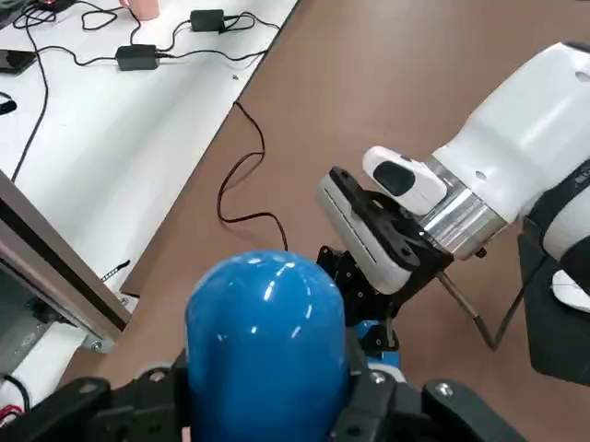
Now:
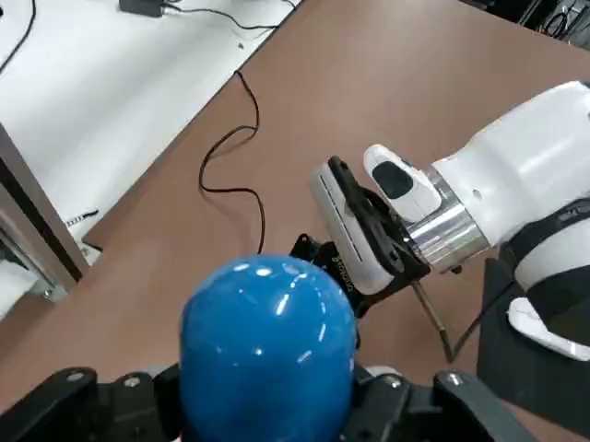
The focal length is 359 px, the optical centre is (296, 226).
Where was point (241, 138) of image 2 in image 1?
[250, 165]
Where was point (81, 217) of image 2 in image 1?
[115, 270]
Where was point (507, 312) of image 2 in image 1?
[551, 288]
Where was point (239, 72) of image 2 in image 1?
[237, 102]
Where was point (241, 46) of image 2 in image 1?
[235, 77]
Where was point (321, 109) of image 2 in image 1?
[322, 120]
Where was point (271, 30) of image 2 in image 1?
[261, 56]
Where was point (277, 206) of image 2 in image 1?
[296, 223]
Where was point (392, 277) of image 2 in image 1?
[409, 273]
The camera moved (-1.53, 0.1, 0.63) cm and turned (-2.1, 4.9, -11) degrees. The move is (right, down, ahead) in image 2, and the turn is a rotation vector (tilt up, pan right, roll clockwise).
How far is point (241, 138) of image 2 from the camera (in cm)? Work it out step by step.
In image 1: (250, 165)
Lens distortion: small
With the camera's turn undone = (250, 165) rotated by (2.1, -4.9, 11) degrees = (232, 140)
Shift in x = 232 − 241 = -9 px, too small to triangulate
Depth by eye ≈ 60.8 cm
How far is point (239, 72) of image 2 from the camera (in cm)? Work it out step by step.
In image 1: (237, 102)
Lens distortion: small
With the camera's turn undone = (237, 102) rotated by (2.1, -4.9, 11) degrees = (231, 73)
Shift in x = 231 − 239 = -8 px, too small to triangulate
Depth by eye ≈ 71.2 cm
